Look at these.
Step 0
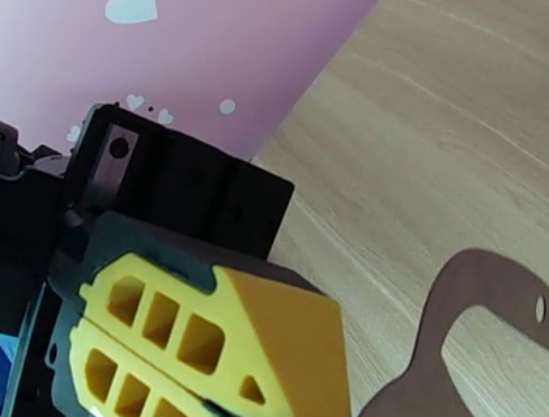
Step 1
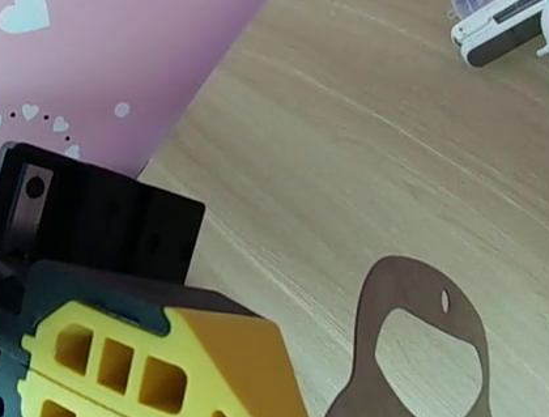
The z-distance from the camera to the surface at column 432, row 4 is 52.0 cm.
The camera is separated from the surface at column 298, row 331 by 47.9 cm.
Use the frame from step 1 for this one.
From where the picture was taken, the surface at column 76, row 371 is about 11.0 cm away.
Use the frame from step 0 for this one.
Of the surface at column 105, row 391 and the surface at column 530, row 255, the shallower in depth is the surface at column 105, row 391.
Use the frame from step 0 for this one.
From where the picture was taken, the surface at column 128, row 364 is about 11.3 cm away.
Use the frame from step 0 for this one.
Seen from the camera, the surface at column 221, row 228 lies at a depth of 16.7 cm.
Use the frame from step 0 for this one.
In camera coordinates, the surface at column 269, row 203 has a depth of 17.4 cm.
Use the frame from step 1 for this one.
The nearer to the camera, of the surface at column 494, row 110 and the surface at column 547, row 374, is the surface at column 547, row 374.
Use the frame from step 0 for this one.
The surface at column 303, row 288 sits 11.7 cm from the camera.
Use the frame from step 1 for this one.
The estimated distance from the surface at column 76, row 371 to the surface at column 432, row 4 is 51.9 cm.
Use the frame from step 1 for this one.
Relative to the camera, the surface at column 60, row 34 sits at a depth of 63.4 cm.
